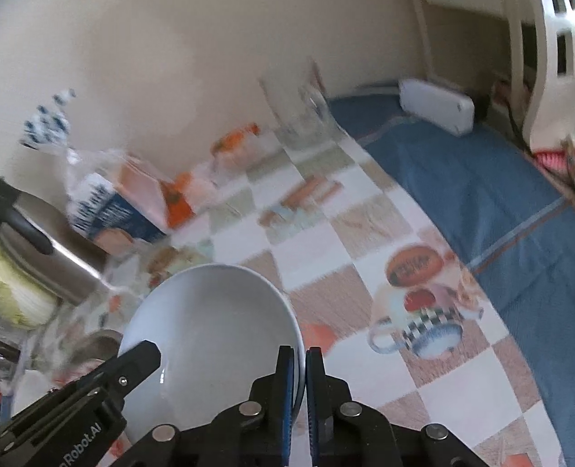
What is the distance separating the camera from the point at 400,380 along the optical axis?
0.548 feet

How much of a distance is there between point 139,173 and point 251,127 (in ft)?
0.60

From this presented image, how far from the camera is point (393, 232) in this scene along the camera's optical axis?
9.82 inches

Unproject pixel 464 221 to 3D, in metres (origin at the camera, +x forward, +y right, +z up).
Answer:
(0.228, 0.167, 0.018)

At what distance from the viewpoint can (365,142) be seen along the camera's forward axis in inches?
13.93

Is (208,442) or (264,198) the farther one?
(264,198)

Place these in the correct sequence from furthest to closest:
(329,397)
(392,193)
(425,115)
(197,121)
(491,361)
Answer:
(197,121)
(425,115)
(392,193)
(491,361)
(329,397)

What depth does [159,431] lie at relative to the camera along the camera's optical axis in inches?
2.19

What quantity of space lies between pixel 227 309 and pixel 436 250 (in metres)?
0.18

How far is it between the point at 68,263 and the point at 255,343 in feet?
1.37

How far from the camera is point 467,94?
33.1cm

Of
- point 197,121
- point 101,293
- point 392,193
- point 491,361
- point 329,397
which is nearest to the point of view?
point 329,397

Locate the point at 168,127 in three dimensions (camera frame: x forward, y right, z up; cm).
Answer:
(42.9, -20.3, 19.1)

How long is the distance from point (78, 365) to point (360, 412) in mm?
325

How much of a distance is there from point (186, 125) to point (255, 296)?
1.315 feet

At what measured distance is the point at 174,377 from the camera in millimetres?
145

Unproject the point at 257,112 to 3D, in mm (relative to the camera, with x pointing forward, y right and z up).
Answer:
(460, -53, 217)

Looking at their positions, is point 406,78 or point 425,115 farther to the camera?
point 406,78

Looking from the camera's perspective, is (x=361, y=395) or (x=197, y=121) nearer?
(x=361, y=395)

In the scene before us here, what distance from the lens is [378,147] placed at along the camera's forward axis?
0.34m

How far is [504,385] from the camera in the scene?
130 mm

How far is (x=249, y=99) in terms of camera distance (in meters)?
0.44

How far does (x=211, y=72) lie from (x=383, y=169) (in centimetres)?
31.3
